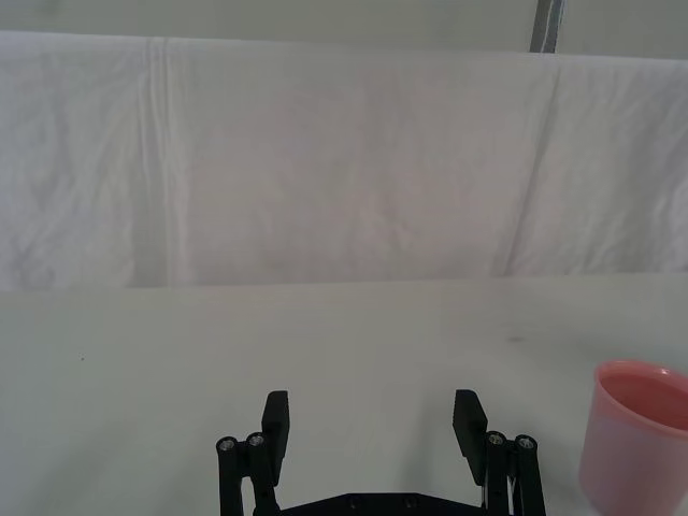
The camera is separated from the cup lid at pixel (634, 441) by 24.6 centimetres.
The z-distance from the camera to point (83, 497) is 28.8 centimetres.
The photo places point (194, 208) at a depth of 56.7 centimetres.
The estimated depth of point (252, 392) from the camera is 38.2 centimetres.
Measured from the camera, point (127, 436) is 33.2 centimetres away.
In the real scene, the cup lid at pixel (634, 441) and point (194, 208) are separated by 52.1 centimetres, point to point.
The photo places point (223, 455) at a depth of 14.6 centimetres.
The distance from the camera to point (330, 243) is 61.4 centimetres.
